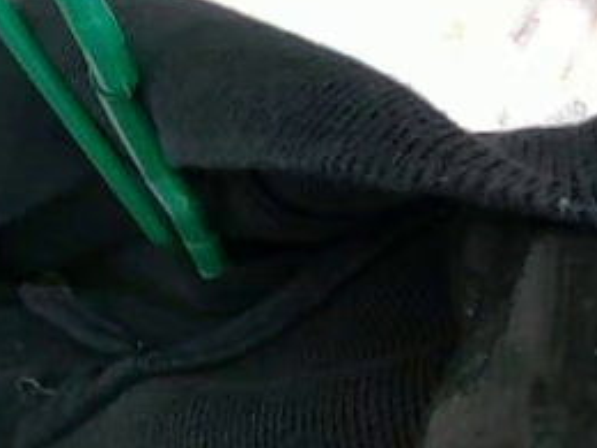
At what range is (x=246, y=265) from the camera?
4.68 inches

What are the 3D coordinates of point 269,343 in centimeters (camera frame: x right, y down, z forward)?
(-0.3, 1.4, 11.1)

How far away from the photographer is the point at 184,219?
0.390ft

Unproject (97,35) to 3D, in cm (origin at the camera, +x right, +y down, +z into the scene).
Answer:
(-2.1, -2.0, 10.4)

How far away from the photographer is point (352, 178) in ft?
0.262

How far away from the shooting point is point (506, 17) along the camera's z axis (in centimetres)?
99.3

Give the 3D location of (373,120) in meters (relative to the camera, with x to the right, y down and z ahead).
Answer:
(0.007, -0.009, 0.081)

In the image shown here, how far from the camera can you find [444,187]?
72 mm

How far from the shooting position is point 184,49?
4.41 inches

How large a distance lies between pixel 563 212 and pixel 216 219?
0.200ft

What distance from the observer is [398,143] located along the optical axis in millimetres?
77

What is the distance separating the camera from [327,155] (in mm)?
80

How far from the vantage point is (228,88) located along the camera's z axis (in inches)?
3.98
